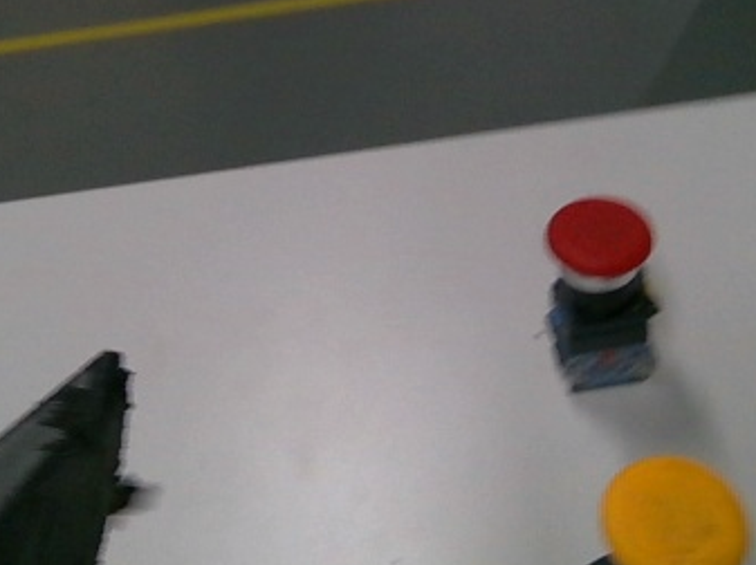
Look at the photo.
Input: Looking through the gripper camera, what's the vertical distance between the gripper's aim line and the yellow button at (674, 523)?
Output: down 12.5 cm
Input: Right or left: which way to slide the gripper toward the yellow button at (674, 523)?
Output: right
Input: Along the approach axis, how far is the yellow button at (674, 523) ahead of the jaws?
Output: approximately 8.2 cm
